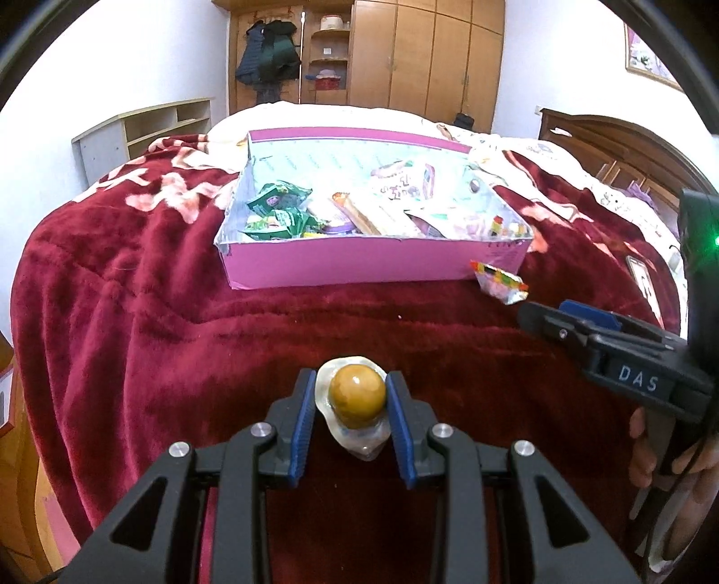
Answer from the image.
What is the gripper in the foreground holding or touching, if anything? A round brown item in clear wrapping.
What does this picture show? A gripper works over a bed with a dark red blanket, where a pink-sided box of wrapped snacks and sweets sits in front of wooden wardrobes.
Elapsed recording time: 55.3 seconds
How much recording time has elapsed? The elapsed recording time is 55.3 seconds.
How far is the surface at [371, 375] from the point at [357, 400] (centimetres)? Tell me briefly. I'd say 1.2 cm.
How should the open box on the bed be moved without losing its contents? Keep it level and lift from both sides.
